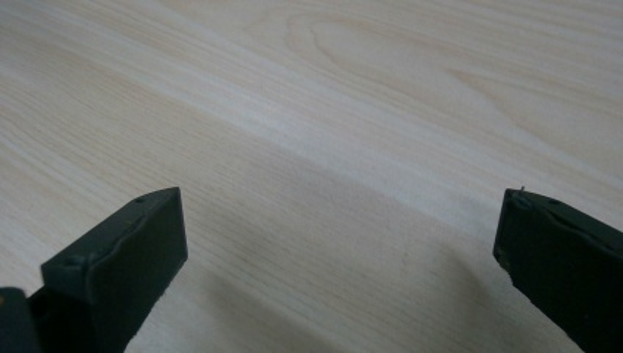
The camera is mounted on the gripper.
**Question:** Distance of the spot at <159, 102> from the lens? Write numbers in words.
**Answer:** one hundred forty-two millimetres

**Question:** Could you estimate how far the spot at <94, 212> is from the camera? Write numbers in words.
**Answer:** one hundred twenty millimetres

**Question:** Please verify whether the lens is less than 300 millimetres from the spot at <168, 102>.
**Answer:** yes

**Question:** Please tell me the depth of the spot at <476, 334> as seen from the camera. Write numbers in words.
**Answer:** ninety-seven millimetres

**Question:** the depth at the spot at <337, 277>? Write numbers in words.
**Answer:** one hundred six millimetres

